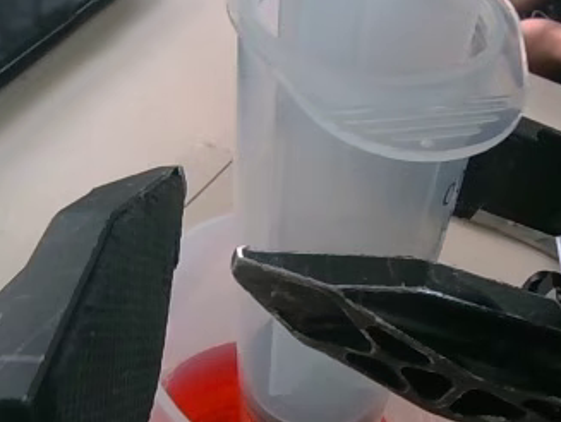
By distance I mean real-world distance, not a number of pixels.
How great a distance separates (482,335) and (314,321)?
2.6 centimetres

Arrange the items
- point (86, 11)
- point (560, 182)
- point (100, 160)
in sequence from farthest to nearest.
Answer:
point (86, 11)
point (100, 160)
point (560, 182)

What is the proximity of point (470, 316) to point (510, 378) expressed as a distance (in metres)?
0.012

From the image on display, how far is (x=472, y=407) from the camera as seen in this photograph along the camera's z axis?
0.357ft

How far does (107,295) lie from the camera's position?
7.3cm

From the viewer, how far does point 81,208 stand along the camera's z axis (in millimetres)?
84

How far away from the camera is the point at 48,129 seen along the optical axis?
35.7cm

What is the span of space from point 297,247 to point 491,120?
4.4 centimetres

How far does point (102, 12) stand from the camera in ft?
1.490

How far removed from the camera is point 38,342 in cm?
6.4

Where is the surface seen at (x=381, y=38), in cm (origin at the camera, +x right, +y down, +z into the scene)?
(1.5, -2.6, 10.0)

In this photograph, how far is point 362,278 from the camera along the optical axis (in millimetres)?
100

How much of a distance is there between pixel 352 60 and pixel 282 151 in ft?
0.065

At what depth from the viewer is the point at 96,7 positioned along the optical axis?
0.437 metres

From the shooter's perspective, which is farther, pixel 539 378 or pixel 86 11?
pixel 86 11

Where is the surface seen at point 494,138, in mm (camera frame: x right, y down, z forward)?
(35, -12, 108)

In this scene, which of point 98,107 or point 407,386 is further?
point 98,107

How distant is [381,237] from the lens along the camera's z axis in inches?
4.82

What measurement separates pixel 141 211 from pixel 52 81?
0.330 meters

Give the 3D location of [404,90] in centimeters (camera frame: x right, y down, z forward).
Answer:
(2.0, -1.9, 10.5)

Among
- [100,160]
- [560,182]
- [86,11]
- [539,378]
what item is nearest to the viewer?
[539,378]
